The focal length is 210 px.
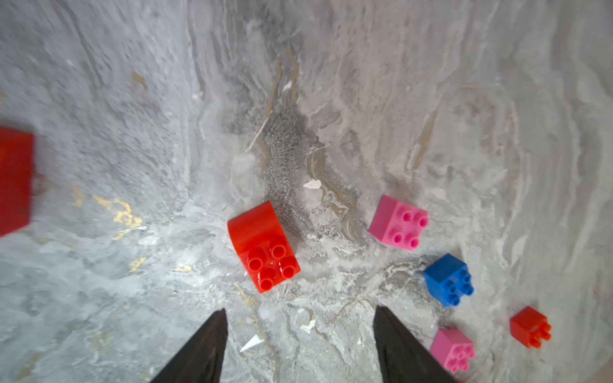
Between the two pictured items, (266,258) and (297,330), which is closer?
(266,258)

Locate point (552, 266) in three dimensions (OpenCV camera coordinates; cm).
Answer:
(30.3, 7.8, 25.7)

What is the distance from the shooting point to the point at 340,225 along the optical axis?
0.166 m

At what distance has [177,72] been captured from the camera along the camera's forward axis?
0.115 m

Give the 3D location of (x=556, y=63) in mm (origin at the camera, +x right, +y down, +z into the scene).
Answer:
(213, -103, 179)

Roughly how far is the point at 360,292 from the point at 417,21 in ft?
0.636

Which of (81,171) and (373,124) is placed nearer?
(81,171)

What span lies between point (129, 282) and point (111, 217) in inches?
1.64

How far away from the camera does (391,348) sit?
78mm

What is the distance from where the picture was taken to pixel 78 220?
0.396ft

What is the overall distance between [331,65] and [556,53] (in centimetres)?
19.8

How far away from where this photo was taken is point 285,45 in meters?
0.125

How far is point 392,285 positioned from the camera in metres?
0.197

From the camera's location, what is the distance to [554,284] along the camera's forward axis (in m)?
0.269

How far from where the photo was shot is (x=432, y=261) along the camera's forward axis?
20.3 centimetres

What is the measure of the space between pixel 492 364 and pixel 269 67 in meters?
0.418

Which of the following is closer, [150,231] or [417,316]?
[150,231]

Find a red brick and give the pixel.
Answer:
(15,179)

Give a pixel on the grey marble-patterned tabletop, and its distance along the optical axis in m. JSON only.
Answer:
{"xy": [132, 99], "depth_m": 0.113}
